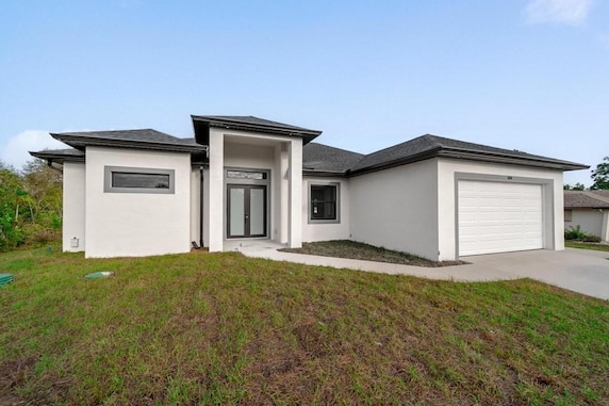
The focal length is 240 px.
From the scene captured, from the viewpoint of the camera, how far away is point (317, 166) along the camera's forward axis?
36.6 feet

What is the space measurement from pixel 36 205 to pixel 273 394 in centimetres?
1531

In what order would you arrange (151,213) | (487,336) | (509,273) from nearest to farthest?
(487,336) < (509,273) < (151,213)

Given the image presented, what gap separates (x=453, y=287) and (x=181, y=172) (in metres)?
7.80

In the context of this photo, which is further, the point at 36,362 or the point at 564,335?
the point at 564,335

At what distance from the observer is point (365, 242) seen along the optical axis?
9.98 metres

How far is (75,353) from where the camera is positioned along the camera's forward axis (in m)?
2.60

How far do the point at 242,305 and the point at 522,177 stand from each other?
1006cm

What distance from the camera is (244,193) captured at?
9776 millimetres

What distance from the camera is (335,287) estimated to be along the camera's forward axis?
468cm

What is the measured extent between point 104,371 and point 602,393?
4653 mm

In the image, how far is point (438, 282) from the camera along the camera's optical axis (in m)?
5.12

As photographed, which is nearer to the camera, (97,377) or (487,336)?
(97,377)

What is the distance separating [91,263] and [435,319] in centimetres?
778

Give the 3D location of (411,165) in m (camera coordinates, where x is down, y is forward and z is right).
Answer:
(-1.21, 8.01, 3.46)

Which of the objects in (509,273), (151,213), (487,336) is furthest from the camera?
(151,213)

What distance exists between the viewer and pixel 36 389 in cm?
213

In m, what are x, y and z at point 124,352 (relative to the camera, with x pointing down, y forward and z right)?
(1.62, 2.61, -1.96)

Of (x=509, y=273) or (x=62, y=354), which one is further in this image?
(x=509, y=273)

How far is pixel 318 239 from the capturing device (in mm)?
10623

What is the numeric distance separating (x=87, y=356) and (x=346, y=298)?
341cm

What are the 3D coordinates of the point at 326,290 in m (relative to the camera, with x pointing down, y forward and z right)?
(1.60, 4.50, 0.40)

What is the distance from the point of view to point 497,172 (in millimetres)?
8188
